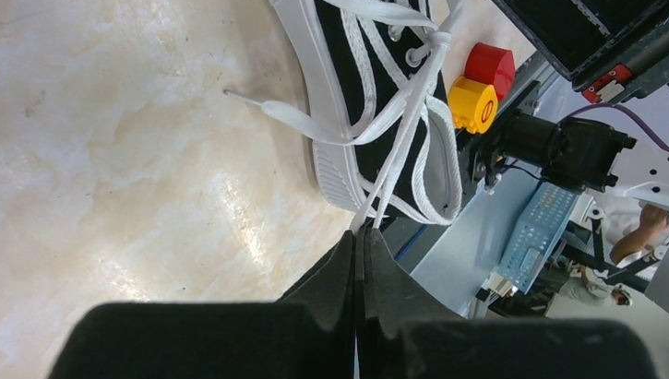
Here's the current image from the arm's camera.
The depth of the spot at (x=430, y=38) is 17.7 cm.
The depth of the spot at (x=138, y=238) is 19.4 cm.
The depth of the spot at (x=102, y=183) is 17.1 cm.
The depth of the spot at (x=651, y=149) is 41.4 cm.
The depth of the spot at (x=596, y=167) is 44.0 cm.
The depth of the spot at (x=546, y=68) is 58.8 cm.
